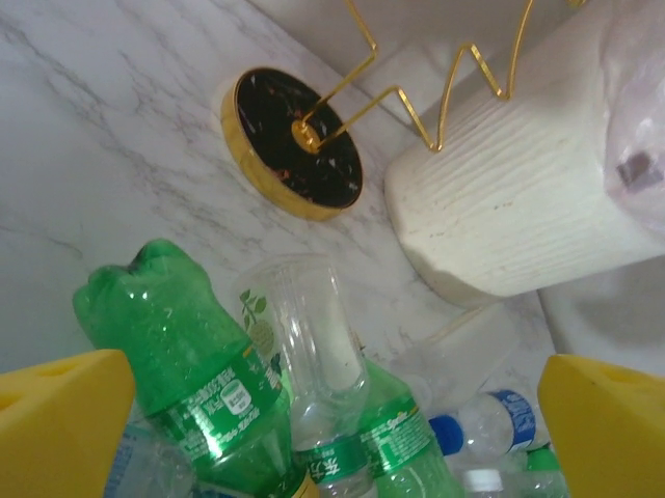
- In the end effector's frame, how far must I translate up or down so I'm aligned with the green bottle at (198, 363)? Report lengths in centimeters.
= down: 6.5
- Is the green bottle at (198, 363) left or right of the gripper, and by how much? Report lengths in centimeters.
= left: 6.2
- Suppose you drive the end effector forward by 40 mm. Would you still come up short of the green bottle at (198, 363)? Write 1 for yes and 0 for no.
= 1
